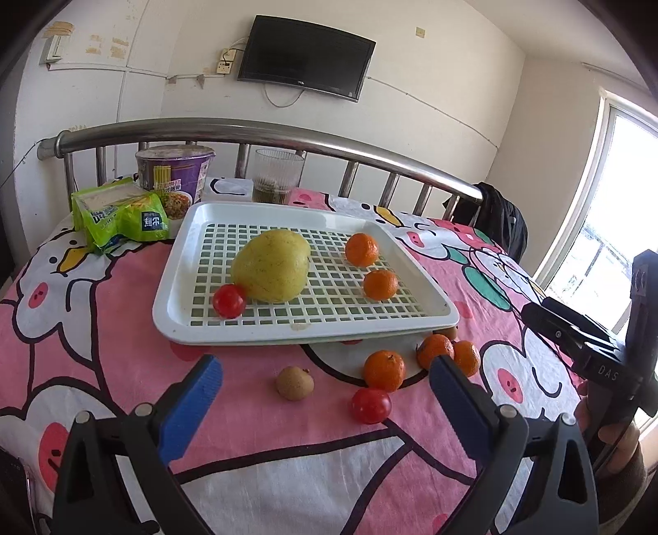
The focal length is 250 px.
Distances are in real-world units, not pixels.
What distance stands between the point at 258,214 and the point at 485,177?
2.34 metres

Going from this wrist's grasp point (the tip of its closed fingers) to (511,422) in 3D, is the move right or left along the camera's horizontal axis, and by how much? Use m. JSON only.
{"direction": "right", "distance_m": 0.059}

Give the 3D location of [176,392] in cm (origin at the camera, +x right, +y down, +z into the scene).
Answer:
(-5.3, 3.9, 7.3)

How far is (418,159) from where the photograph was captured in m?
1.66

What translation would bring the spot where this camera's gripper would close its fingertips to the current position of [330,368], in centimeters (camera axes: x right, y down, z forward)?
(0.4, 3.9, 8.4)

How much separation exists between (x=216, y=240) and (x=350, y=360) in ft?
0.72

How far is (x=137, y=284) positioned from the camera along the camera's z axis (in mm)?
213

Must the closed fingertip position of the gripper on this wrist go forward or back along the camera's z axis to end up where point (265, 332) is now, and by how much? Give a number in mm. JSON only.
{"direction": "forward", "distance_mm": 49}

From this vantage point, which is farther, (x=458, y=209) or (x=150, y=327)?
(x=458, y=209)

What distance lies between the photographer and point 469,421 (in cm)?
6.7

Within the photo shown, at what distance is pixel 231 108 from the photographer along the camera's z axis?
1203 mm

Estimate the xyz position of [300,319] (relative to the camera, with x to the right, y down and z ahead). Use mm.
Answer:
(-24, 33, 235)

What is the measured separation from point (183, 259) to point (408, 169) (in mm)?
647

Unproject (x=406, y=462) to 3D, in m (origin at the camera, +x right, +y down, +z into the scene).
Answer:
(0.064, 0.139, 0.154)

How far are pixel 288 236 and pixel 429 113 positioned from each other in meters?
1.90

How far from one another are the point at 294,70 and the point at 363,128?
61.1 cm

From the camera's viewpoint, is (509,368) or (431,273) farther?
(431,273)

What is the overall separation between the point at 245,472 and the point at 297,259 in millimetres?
168

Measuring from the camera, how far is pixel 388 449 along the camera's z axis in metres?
0.16

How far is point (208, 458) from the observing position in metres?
0.12

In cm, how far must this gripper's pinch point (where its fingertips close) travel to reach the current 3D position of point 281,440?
8.2

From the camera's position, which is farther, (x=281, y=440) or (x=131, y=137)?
(x=131, y=137)

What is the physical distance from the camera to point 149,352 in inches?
6.55

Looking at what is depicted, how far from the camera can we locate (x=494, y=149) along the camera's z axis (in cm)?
167.1

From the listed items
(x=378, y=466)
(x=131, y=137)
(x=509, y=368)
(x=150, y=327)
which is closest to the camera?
(x=378, y=466)

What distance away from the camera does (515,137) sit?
1.46 metres

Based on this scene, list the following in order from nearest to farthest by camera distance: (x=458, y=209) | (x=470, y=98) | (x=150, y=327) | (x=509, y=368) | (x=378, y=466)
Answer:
(x=378, y=466)
(x=150, y=327)
(x=509, y=368)
(x=458, y=209)
(x=470, y=98)
